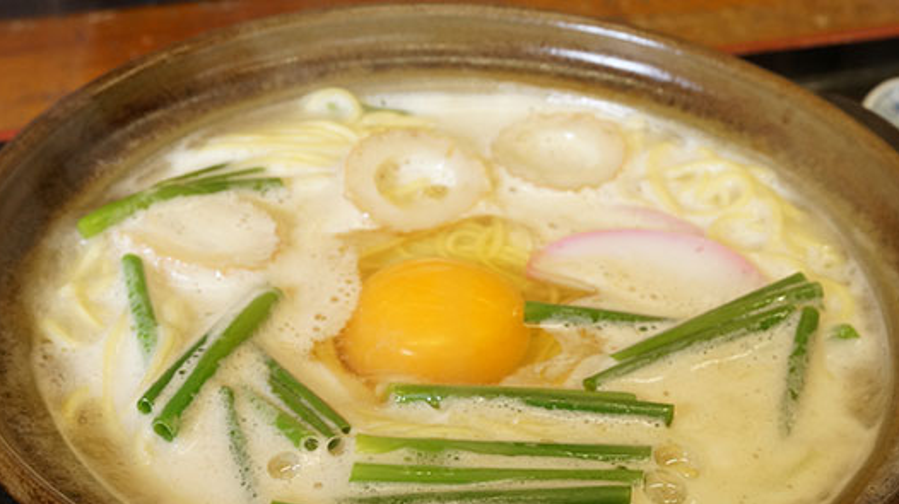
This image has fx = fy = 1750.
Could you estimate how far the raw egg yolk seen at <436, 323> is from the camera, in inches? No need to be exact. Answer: 15 inches
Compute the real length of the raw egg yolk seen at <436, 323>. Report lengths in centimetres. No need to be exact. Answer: 4 centimetres
